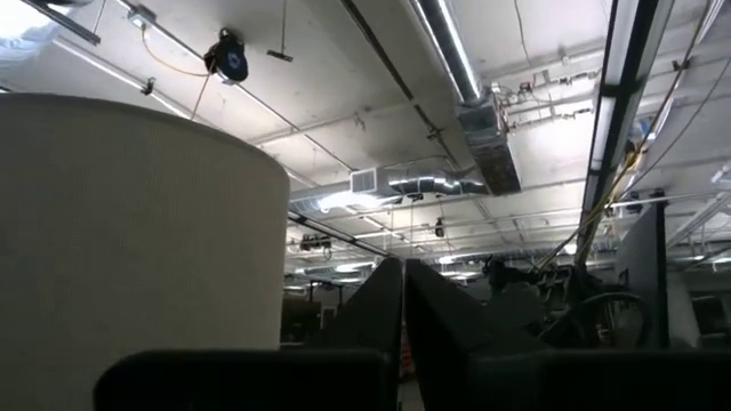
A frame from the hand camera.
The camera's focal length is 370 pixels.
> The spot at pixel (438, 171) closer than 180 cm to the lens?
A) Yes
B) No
B)
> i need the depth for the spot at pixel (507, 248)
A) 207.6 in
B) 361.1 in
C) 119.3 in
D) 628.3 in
A)
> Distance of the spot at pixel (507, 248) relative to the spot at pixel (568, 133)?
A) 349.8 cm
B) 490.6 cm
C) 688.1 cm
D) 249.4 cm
D)
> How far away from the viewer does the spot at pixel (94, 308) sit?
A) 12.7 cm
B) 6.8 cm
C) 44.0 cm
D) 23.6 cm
A)
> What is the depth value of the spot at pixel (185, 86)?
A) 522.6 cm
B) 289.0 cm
B)
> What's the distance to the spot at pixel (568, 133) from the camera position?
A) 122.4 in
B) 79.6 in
A)
